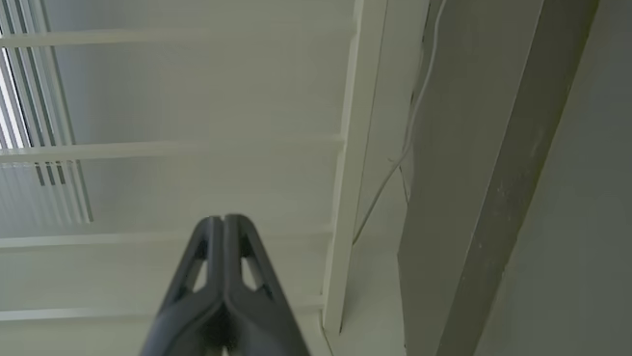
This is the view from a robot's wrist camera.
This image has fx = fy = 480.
Question: Which one is deeper in the image, the surface at <592, 209> or the surface at <112, 267>?
Answer: From the camera's viewpoint, the farther of the surface at <112, 267> and the surface at <592, 209> is the surface at <112, 267>.

Question: Under 640 mm from the camera, the surface at <215, 200>?
Answer: nope

Question: What's the camera's distance to the surface at <21, 109>? A rough figure will do.
Answer: The photo places the surface at <21, 109> at a depth of 722 mm.

Question: Does the surface at <114, 247> lie beyond 510 mm of the camera?
Answer: yep

Question: Please estimate how far the surface at <10, 315> lies from the surface at <112, 267>. A rough figure will do.
Answer: distance from the surface at <10, 315> to the surface at <112, 267> is roughly 244 mm

